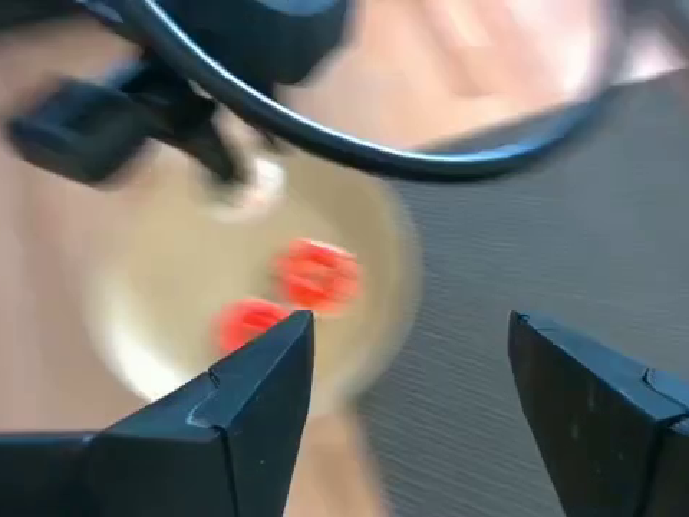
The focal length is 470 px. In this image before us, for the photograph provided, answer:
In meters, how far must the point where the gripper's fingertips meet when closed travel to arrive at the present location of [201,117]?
0.152

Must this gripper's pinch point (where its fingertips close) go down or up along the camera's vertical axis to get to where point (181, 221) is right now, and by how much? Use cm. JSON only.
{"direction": "up", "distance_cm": 4.4}

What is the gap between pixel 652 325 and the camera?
0.299 meters

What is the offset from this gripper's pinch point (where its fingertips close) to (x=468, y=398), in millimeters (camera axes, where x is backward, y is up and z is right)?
(-180, -69, 59)

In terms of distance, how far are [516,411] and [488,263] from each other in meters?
0.099

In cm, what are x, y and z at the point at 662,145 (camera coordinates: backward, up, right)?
(-35.2, 9.0, 25.3)

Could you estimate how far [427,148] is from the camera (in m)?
0.361

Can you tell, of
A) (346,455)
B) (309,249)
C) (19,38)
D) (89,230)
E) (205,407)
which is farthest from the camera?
(19,38)

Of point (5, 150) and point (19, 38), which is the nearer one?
point (5, 150)

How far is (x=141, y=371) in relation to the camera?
0.285 m

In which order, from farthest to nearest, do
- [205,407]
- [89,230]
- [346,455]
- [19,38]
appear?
[19,38], [89,230], [346,455], [205,407]

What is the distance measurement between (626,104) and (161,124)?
1.189 feet

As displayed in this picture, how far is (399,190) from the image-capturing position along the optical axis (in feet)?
1.141

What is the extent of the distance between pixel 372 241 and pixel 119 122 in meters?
0.181

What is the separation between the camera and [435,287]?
31.7 centimetres

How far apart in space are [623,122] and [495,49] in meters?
0.124

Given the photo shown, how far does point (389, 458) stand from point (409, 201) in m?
0.175

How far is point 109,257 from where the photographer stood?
0.316 metres

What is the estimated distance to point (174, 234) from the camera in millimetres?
335

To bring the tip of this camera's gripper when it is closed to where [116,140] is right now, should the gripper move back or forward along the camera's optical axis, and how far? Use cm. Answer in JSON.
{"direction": "forward", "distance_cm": 6.6}

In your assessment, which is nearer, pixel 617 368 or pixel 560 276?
pixel 617 368

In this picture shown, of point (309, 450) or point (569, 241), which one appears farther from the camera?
point (569, 241)

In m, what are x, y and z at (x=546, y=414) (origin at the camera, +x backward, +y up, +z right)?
(-0.088, -0.030, 0.039)

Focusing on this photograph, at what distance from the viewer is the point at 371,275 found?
1.033 ft

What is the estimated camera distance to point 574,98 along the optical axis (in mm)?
374

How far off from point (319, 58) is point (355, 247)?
15.4 cm

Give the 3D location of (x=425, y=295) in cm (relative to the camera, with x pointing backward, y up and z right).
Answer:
(-31.6, -2.5, 5.6)
